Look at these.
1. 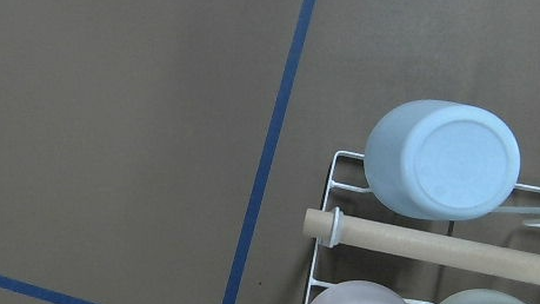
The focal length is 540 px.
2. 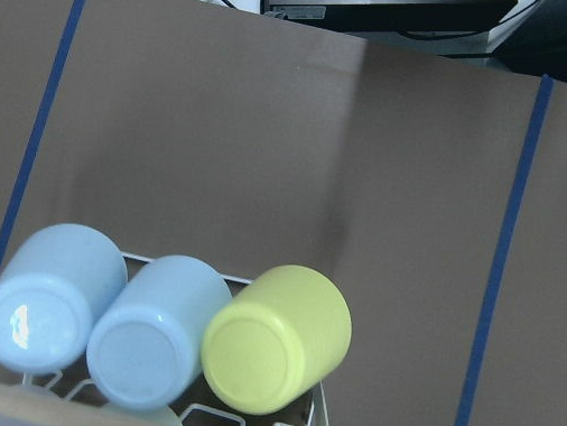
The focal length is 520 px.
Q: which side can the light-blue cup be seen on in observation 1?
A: right
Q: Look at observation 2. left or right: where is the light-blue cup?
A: left
